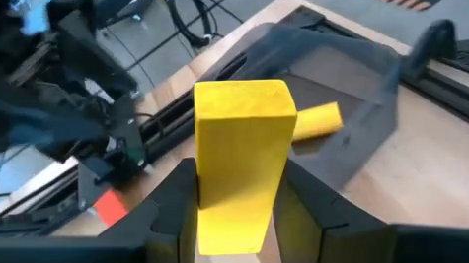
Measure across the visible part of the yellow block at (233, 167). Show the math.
Actual size ≈ 2.4 cm
Opposite edges: (197, 168), (283, 166)
Size in pixels = √((283 - 197)² + (168 - 166)²) = 86 px
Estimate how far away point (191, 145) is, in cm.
46.2
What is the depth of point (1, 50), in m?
0.226
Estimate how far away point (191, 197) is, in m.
0.080
